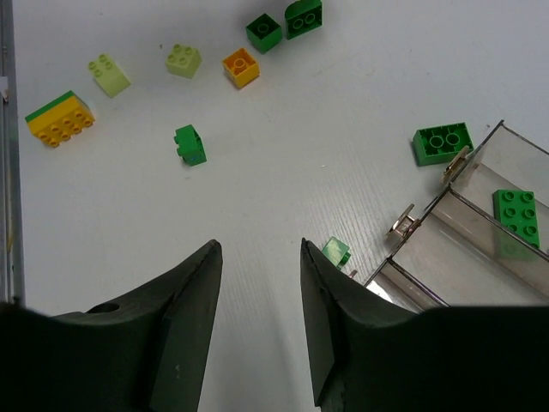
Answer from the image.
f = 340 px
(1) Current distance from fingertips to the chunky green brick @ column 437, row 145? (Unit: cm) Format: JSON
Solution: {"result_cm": 27.4}
